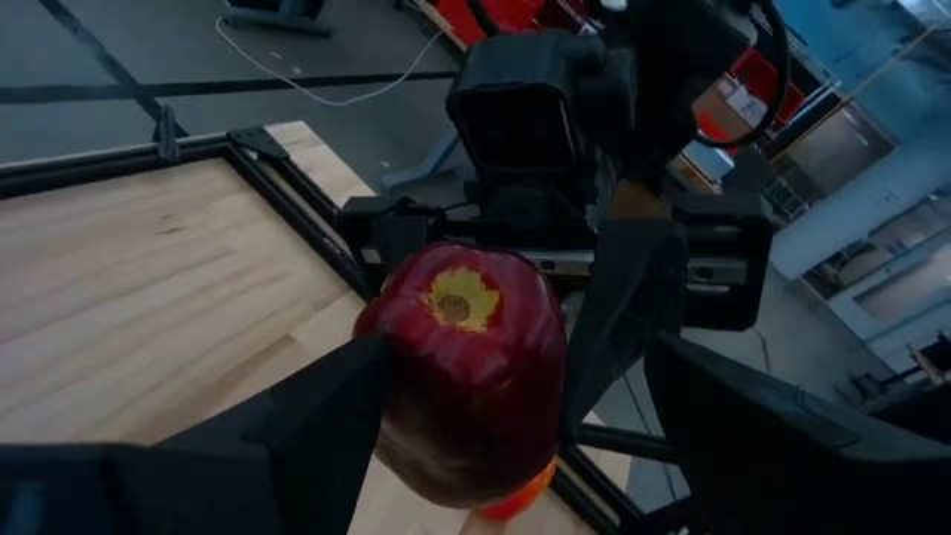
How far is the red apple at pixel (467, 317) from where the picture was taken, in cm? 11cm
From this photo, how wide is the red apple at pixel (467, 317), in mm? 43mm
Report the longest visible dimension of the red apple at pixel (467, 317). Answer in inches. 3in
